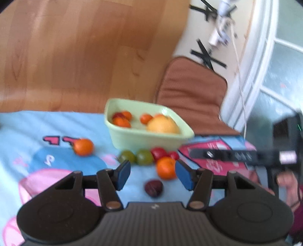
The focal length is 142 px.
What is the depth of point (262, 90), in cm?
51.6
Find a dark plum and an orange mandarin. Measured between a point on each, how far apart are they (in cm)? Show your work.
Dark plum: at (153, 188), depth ≈ 17.7 cm
Orange mandarin: at (166, 168), depth ≈ 21.2 cm
Gap across the image ≈ 2.7 cm
Depth gap = 21.2 - 17.7 = 3.5 cm
Straight-line distance = √(gap across the image² + depth gap²) = √(2.7² + 3.5²) = 4.4 cm
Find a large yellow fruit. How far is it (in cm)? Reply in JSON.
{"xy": [163, 125], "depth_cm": 27.5}
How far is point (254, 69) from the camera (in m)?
0.548
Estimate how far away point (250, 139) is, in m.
0.594
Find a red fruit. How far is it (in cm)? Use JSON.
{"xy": [158, 152], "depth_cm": 24.5}
